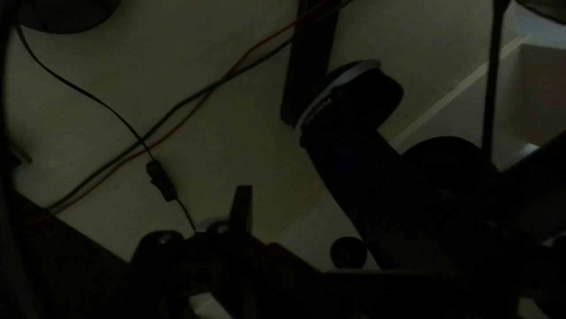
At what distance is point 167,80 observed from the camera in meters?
0.37

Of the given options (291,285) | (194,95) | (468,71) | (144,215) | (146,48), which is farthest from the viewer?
(468,71)

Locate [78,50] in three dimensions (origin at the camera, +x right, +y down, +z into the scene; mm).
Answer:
(-205, -111, 326)

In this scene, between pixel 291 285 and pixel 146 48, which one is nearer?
pixel 291 285

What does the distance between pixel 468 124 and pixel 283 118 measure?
0.38 m

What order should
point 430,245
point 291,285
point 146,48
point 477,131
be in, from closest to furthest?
point 291,285 < point 430,245 < point 146,48 < point 477,131

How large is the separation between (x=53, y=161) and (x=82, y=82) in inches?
3.84

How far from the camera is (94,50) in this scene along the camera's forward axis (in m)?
0.33

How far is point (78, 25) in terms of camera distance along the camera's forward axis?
0.31 metres

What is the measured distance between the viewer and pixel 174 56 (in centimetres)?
36.3

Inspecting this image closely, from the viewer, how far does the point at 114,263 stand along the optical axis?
0.45 meters

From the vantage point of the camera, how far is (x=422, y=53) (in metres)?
0.49

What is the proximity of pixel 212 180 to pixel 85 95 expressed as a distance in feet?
0.60

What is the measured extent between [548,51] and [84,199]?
0.72m

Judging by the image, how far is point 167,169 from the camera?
41.8cm

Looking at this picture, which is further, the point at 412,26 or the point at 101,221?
the point at 412,26

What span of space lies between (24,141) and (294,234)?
39.0cm

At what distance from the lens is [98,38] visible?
1.076 ft

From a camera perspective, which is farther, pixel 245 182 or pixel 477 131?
pixel 477 131

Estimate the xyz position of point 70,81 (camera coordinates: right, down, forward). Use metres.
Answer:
(-0.219, -0.082, 0.335)

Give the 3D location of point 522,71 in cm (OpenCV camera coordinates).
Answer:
(42.0, -15.7, 56.9)

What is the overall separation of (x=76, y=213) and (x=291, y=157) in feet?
0.94

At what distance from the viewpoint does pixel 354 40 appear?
440 millimetres
